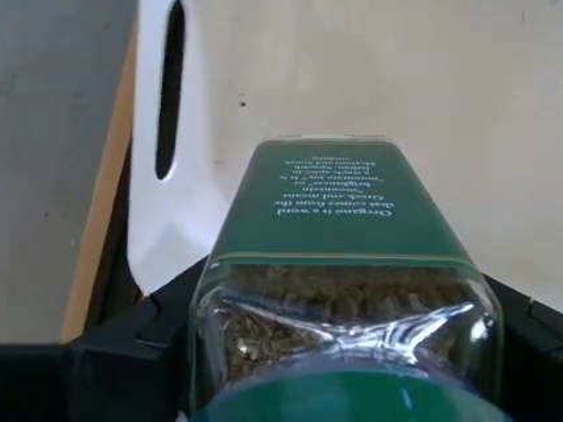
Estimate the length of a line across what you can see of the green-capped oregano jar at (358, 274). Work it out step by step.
True size: about 4.6 cm
Endpoints: (200, 279), (479, 271)
Size in the image = sqrt((479 - 200)^2 + (279 - 271)^2) = 279 px
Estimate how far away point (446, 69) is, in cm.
18.3
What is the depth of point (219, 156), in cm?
20.1
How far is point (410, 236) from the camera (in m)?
0.078
